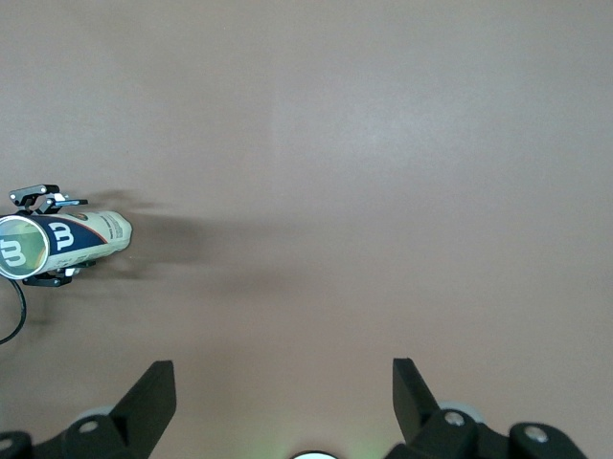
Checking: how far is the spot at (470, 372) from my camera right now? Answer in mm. approximately 670 mm
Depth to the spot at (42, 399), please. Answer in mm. approximately 708 mm
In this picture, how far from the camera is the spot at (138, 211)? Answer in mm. approximately 639 mm
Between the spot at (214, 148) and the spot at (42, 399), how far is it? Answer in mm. approximately 590 mm
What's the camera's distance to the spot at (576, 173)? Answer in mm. approximately 605 mm
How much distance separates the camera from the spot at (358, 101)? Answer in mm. approximately 597 mm
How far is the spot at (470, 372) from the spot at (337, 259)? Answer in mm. approximately 323 mm
